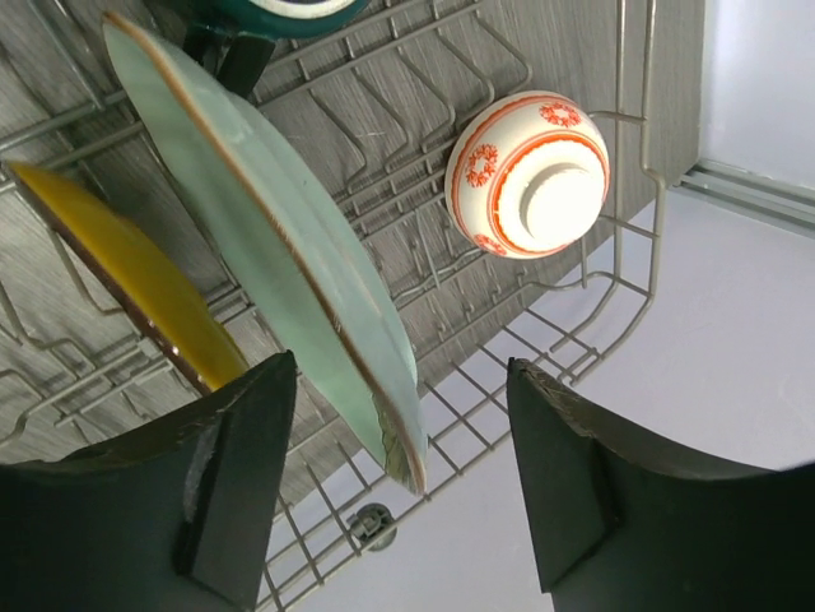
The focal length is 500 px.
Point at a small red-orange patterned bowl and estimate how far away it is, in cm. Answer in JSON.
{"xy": [527, 177], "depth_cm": 29.3}
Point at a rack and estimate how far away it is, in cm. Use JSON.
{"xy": [83, 379], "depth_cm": 26.8}
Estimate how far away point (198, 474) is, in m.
0.080
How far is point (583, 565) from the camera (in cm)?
8.2
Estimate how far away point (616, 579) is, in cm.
7.2
